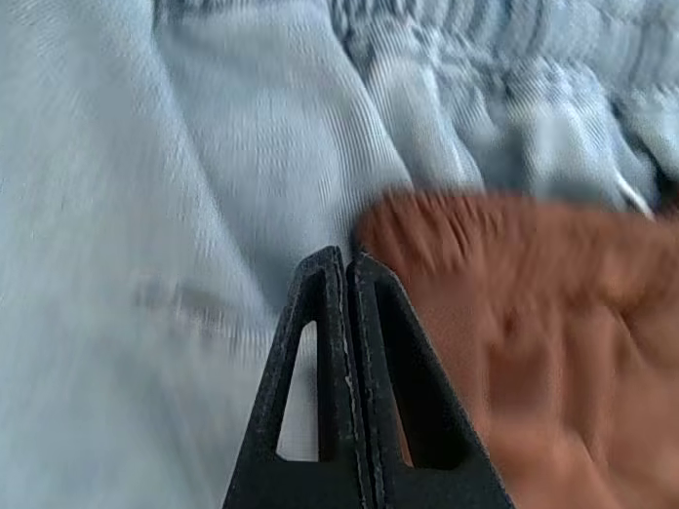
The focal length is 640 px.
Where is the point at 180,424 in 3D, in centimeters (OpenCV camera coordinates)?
(-5.2, 5.5, 19.8)

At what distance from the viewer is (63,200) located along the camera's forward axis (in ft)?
0.51

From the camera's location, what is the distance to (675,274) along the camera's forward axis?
26.1 cm

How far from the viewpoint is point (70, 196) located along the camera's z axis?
15.5 centimetres

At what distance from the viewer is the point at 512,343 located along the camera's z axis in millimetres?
221

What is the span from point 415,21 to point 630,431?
20.7cm

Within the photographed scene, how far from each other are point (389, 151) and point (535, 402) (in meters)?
0.10

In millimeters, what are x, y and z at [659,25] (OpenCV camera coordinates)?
(114, -82, 240)

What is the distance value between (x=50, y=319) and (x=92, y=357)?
17 mm

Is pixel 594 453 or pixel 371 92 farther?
pixel 594 453

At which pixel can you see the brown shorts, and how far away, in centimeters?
[600, 323], 23.8 centimeters

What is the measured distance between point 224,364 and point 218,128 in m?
0.07

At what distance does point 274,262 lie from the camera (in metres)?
0.18

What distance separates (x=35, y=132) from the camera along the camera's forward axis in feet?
0.48

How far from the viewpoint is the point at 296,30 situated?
173 mm

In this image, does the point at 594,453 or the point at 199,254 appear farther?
the point at 594,453

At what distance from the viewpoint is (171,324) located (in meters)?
0.18
